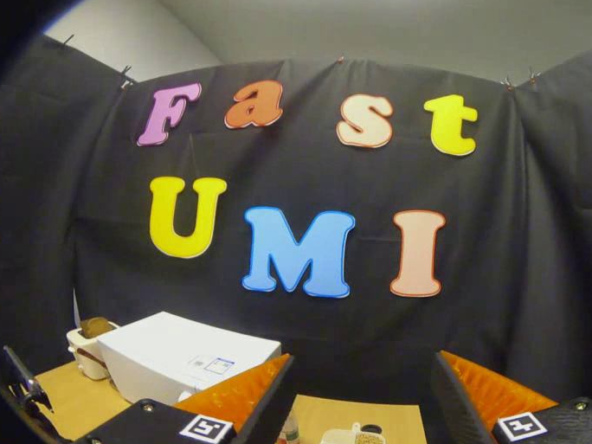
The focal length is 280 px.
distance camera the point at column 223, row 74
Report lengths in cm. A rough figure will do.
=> 103 centimetres.
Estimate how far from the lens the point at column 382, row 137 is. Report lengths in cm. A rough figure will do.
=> 86 centimetres.
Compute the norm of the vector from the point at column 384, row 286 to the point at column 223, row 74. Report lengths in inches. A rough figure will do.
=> 45 inches.
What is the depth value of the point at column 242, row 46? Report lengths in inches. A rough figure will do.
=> 99 inches.
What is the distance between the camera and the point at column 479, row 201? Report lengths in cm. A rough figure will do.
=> 73 centimetres.
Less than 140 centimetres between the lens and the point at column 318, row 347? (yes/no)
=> Yes.
